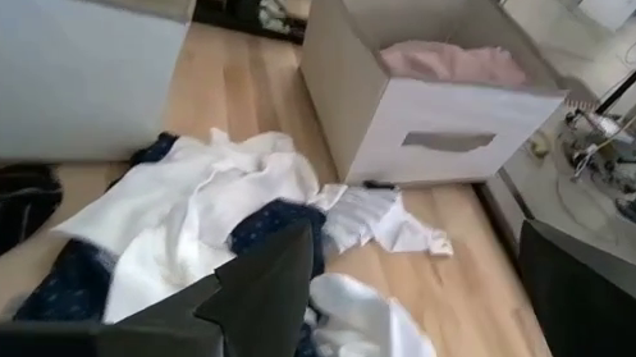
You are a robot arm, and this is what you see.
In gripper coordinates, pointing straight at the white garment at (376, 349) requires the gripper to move down.
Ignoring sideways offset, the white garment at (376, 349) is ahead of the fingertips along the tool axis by 19.2 cm.
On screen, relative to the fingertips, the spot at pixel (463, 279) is lower.
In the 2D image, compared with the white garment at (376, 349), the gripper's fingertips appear higher.
